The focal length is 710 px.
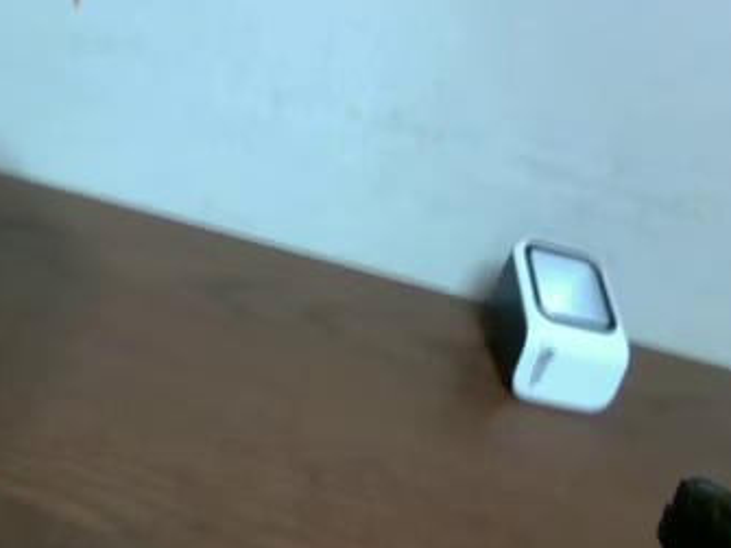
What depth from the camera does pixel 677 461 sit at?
1.827 ft

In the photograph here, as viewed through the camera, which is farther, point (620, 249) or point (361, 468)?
point (620, 249)

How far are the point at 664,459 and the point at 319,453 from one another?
11.13 inches

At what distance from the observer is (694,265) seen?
0.67m

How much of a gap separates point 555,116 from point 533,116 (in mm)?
18

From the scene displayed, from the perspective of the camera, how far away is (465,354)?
59.3 centimetres

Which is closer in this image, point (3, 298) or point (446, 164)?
point (3, 298)

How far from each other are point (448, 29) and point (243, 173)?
20.5 centimetres

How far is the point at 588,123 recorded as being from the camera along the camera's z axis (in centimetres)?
59.6

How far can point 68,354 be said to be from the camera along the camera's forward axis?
43.5 centimetres

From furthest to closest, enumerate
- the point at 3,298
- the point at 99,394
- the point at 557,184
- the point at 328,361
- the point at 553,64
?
the point at 557,184
the point at 553,64
the point at 328,361
the point at 3,298
the point at 99,394

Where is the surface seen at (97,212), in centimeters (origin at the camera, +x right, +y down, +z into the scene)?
(-23.3, -5.3, 59.9)

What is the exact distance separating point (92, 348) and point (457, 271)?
1.108ft

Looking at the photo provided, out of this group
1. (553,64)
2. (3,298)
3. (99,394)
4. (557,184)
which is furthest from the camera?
(557,184)

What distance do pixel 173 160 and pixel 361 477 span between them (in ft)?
1.05

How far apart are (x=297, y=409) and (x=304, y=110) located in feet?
0.82

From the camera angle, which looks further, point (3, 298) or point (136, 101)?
point (136, 101)

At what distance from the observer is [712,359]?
71.9 centimetres

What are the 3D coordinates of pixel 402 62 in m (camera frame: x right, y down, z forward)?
(0.028, -0.168, 0.565)

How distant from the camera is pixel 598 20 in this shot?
55.8 centimetres

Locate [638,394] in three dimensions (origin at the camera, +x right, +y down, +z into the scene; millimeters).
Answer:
(234, 104, 629)

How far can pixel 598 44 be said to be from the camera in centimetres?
56.7

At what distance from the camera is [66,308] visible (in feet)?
1.55
